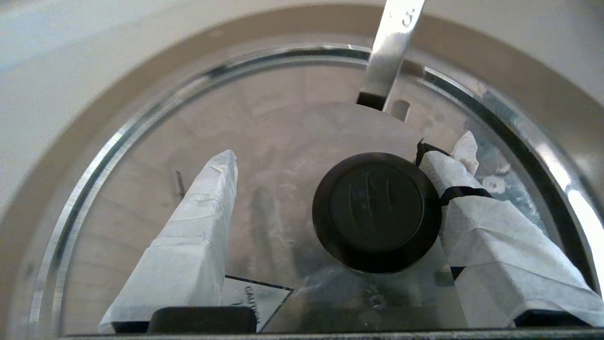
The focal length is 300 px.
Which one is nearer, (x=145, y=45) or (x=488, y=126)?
(x=488, y=126)

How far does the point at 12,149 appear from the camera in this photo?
0.17m

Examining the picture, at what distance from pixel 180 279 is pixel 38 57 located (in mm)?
219

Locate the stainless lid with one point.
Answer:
(283, 141)

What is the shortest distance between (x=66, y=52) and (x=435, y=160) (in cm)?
23.3

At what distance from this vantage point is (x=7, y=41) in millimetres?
187

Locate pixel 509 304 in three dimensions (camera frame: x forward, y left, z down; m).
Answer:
(0.066, -0.045, 0.029)

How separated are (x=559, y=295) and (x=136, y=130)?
0.547ft

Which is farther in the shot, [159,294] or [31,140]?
[31,140]

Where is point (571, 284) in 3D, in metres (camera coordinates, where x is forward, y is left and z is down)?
(0.064, -0.057, 0.024)

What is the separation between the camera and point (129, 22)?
7.91 inches

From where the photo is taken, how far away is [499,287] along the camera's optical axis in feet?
0.23

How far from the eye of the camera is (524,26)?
0.18 m

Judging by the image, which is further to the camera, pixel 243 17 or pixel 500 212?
pixel 243 17

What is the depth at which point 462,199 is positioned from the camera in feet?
0.30

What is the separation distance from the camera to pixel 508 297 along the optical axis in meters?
0.07

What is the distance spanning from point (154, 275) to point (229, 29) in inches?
6.14

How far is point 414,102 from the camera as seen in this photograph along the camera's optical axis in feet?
0.49
